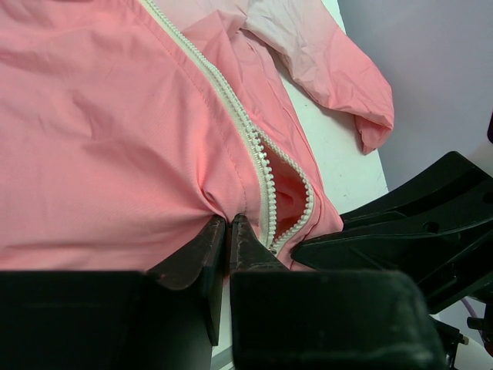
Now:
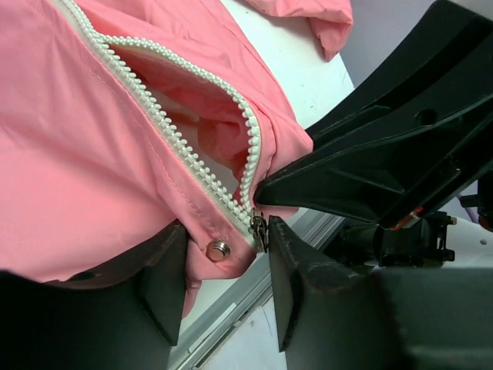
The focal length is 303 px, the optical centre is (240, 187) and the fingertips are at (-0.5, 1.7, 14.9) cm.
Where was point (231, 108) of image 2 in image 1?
[292, 185]
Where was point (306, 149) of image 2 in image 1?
[337, 228]
